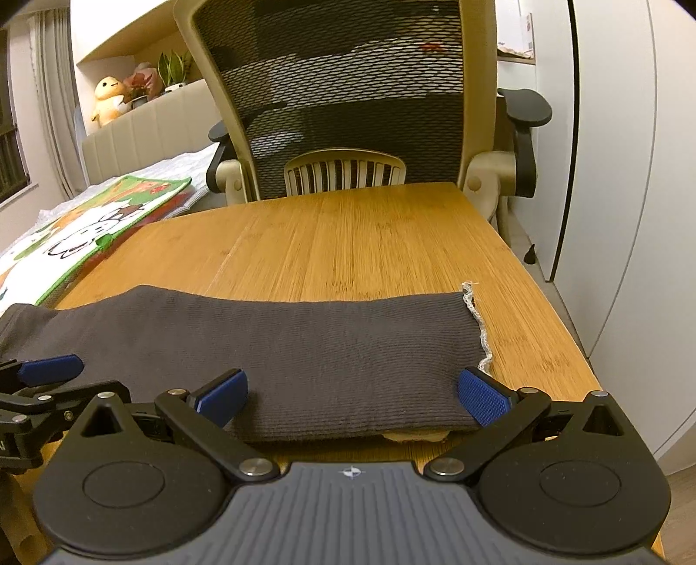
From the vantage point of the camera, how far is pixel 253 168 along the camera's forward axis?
1.680 ft

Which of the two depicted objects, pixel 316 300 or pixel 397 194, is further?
pixel 397 194

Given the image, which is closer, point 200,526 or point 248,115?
point 200,526

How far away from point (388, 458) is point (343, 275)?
0.15 meters

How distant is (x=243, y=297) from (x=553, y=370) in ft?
0.72

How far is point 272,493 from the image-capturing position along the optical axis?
4.8 cm

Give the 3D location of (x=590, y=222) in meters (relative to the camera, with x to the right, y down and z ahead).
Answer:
(0.653, -0.202, 0.693)

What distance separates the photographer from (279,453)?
4.91 inches

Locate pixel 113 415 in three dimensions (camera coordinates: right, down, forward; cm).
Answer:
(-6.4, 3.2, 6.6)

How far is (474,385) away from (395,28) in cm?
39.6

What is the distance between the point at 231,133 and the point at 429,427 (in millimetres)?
551

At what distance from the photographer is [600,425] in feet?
0.22

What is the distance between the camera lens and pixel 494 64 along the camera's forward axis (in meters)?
0.29

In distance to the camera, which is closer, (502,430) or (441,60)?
(502,430)

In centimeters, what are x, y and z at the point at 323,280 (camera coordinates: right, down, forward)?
(-2.1, -1.2, 24.9)

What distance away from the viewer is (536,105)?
0.35m

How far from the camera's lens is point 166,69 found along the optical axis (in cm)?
126.3

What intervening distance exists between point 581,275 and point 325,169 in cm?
77.9

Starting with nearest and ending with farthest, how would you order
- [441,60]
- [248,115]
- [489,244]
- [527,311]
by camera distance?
[527,311] < [489,244] < [441,60] < [248,115]

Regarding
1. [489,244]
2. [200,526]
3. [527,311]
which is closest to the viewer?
[200,526]

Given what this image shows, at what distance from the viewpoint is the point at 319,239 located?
30.6 cm

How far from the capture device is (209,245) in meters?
0.33

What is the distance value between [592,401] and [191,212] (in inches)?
24.97
